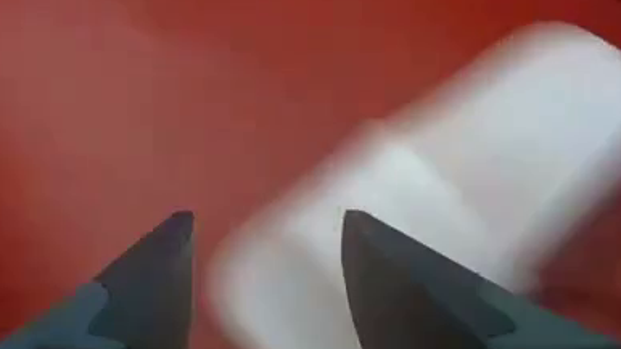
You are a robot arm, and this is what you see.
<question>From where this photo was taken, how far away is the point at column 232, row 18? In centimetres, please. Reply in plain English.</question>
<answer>The camera is separated from the point at column 232, row 18 by 31.5 cm.</answer>
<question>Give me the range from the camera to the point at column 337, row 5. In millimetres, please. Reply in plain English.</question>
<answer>From where the picture was taken, the point at column 337, row 5 is about 323 mm away.</answer>
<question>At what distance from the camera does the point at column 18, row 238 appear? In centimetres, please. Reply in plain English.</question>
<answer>The point at column 18, row 238 is at a depth of 27.3 cm.</answer>
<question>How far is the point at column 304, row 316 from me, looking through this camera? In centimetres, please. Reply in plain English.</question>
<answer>Relative to the camera, the point at column 304, row 316 sits at a depth of 25.8 cm.</answer>
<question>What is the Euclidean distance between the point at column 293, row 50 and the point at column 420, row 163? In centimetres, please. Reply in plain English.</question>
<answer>The actual distance between the point at column 293, row 50 and the point at column 420, row 163 is close to 10.0 cm.</answer>
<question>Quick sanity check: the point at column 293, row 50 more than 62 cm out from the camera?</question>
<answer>no</answer>
